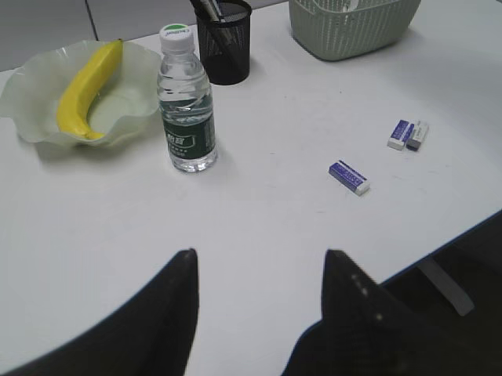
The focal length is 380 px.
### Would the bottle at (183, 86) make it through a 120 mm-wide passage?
yep

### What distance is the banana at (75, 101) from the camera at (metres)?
Somewhere near 0.510 m.

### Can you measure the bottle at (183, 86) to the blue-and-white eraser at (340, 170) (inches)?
roughly 8.3 in

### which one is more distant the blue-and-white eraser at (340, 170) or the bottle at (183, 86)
the blue-and-white eraser

